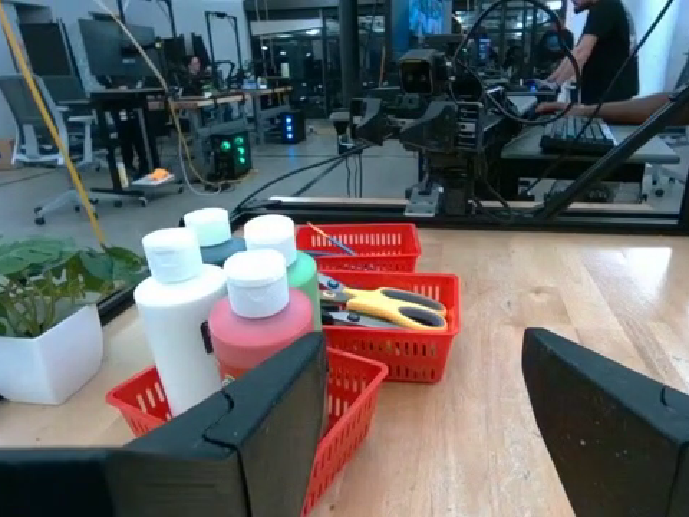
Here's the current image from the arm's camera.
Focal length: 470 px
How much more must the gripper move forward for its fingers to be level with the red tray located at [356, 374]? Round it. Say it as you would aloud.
eighteen centimetres
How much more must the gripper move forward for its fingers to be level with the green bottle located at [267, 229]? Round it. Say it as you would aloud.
fifteen centimetres
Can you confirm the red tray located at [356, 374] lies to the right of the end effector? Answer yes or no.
no
